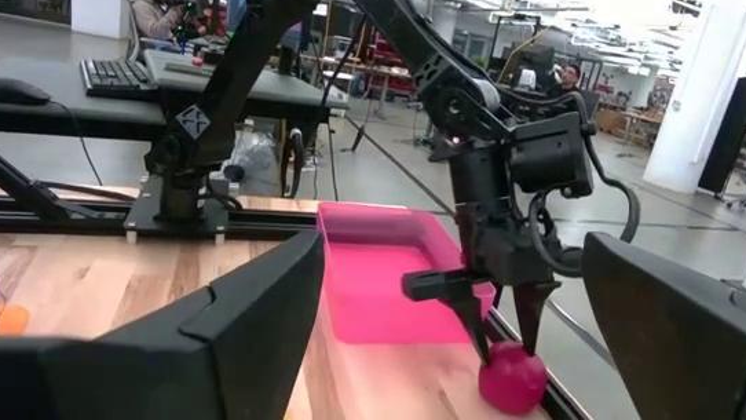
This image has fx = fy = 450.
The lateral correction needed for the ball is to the right.
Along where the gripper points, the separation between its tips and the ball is 9.0 inches.
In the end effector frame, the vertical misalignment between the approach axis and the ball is 10.7 inches down.
